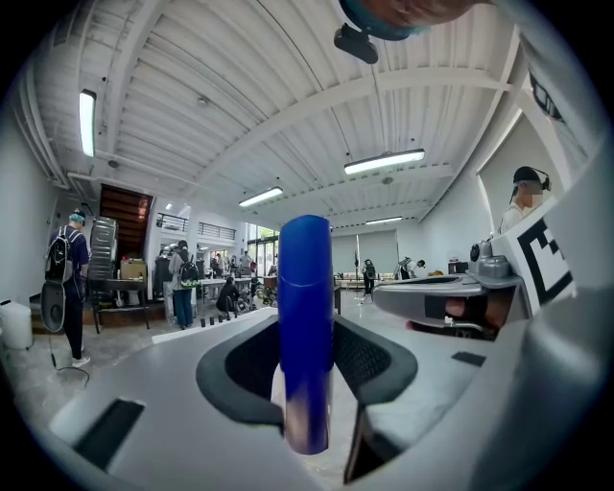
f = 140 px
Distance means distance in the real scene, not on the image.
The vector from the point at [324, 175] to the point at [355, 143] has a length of 0.961 m.
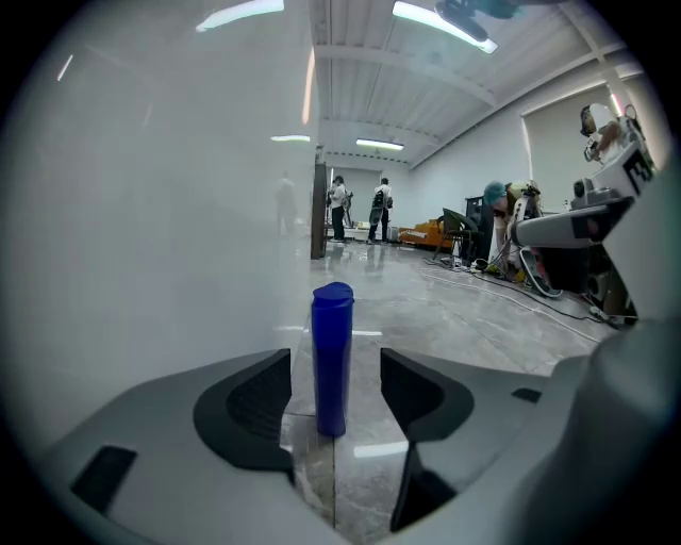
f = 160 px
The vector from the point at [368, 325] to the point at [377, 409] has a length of 0.232 m.
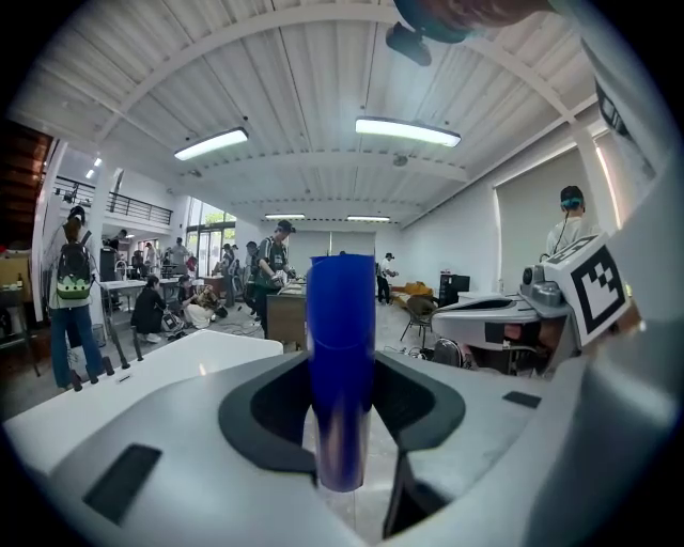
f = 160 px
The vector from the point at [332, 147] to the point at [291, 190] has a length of 1.877 m.
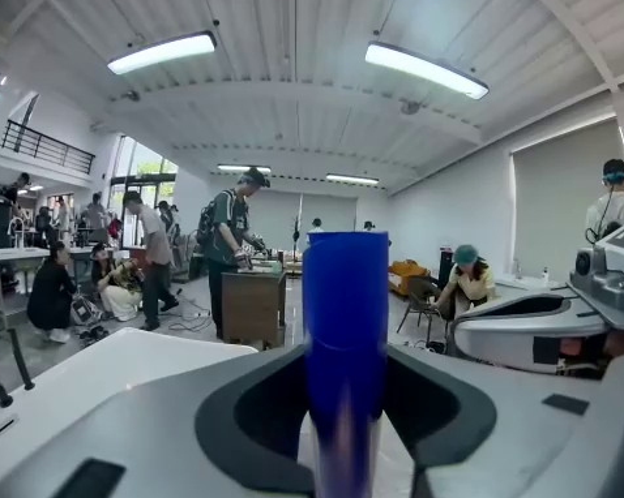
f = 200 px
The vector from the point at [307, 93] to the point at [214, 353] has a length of 2.648 m.
